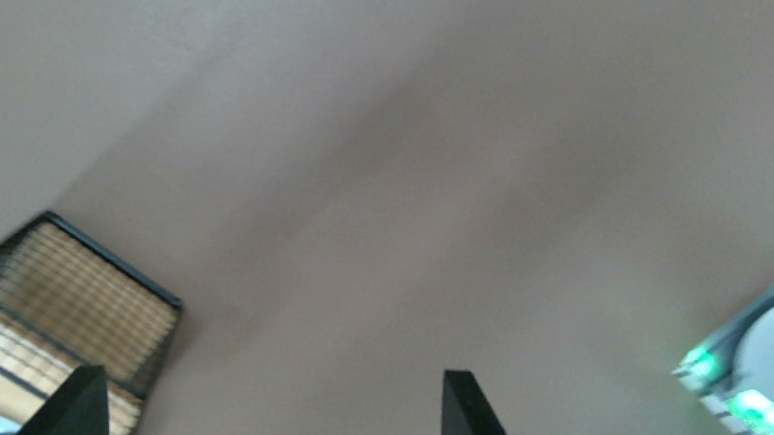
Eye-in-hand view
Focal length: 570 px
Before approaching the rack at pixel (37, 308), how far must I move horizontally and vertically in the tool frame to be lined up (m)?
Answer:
Left 0.205 m, then down 0.074 m
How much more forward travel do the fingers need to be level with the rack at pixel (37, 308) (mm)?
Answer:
About 270 mm
